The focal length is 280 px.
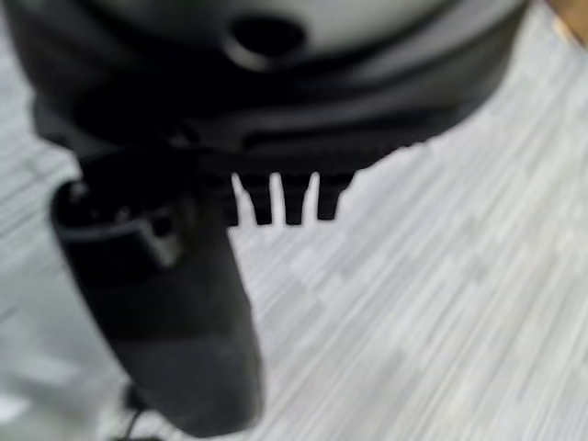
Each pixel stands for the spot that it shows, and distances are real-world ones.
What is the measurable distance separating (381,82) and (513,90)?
133.2 cm

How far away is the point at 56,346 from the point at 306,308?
1.627 ft

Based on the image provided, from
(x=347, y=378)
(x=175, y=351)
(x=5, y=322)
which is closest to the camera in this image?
(x=175, y=351)

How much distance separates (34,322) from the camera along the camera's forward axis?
0.499 m

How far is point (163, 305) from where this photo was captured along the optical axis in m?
0.063

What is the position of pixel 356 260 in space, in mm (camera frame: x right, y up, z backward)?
(170, -84, -739)

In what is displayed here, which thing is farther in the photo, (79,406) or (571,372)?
(571,372)

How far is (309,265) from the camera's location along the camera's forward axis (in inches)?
27.34

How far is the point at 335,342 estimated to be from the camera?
0.678m

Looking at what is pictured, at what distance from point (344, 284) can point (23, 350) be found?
66.2cm

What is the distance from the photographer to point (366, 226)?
76.6cm

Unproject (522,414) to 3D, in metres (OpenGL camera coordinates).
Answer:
(0.674, -0.548, -0.800)

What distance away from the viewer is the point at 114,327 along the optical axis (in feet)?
0.209

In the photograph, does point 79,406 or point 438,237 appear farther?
point 438,237

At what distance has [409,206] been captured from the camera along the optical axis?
81.6 cm

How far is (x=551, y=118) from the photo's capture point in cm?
103.5

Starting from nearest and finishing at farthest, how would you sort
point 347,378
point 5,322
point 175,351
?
point 175,351 → point 5,322 → point 347,378

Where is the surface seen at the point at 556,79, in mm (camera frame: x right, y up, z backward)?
(1055, 602, -1088)

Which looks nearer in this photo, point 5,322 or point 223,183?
point 223,183

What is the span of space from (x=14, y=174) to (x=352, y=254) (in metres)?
0.758

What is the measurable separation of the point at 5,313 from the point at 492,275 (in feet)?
3.929

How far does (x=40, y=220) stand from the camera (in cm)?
53.2

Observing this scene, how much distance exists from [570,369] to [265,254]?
1.059 metres
